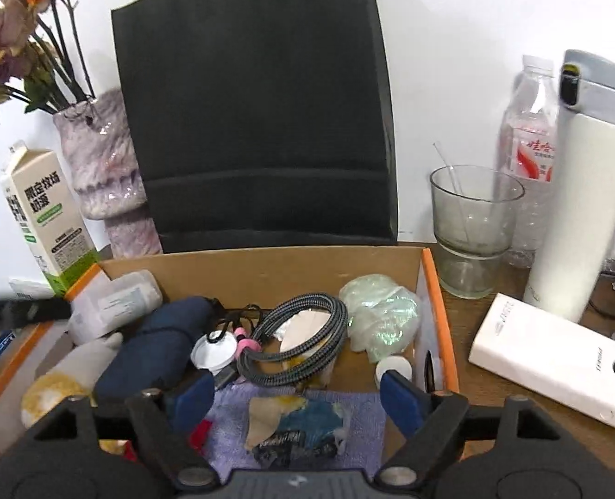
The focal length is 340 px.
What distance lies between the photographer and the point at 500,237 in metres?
0.258

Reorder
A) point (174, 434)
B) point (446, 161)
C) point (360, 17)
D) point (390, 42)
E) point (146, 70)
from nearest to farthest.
point (174, 434) < point (360, 17) < point (146, 70) < point (390, 42) < point (446, 161)

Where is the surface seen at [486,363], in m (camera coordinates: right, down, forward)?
(0.137, 0.082, 0.226)

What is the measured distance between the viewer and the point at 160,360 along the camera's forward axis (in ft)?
0.739

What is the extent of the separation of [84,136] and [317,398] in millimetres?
361

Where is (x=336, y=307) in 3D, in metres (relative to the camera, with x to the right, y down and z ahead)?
(0.021, 0.042, 0.247)

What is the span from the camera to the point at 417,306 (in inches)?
9.20

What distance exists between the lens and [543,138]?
25.5 centimetres

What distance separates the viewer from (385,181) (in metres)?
0.266

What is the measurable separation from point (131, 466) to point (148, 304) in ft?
0.910

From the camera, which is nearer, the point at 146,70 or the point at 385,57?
the point at 385,57

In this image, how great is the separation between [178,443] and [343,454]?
16.3cm

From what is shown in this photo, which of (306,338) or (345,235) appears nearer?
(306,338)

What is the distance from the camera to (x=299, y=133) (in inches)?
10.61

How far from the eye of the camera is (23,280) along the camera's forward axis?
32.79 inches

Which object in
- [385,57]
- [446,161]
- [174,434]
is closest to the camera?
[174,434]

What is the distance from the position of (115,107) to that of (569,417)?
51.2 centimetres

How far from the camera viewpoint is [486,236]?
0.850 ft

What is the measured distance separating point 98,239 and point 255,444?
1.263 feet

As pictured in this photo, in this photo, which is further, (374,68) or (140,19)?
(140,19)

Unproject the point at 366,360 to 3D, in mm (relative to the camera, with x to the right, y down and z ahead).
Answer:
(46, 85, 252)

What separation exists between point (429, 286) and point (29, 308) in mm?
253

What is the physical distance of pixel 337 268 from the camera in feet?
0.914
